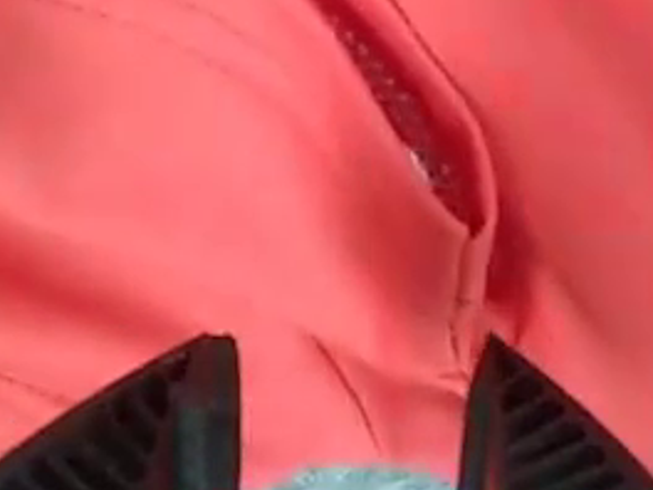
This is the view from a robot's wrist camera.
From where this photo was taken, how far away is point (533, 441)?
A. 18.5 centimeters
B. 11.2 centimeters
C. 6.8 centimeters
D. 30.6 centimeters
B
camera to point (562, 152) distance pls
A. 129.0 centimeters
B. 31.1 centimeters
C. 15.3 centimeters
D. 63.4 centimeters
C
Looking at this photo, what's the depth of point (80, 416)?
A. 20.0 centimeters
B. 11.2 centimeters
C. 3.5 centimeters
D. 6.3 centimeters
B
Point (589, 369) is further than point (13, 45) by how much?
A. 0.8 centimeters
B. 2.7 centimeters
C. 5.1 centimeters
D. 1.5 centimeters
B
Estimate the distance between the camera and point (604, 127).
A. 15.1 centimeters
B. 26.7 centimeters
C. 47.5 centimeters
D. 8.5 centimeters
A
Is point (490, 68) more than 10 centimeters from where the picture was taken?
A. Yes
B. No
A
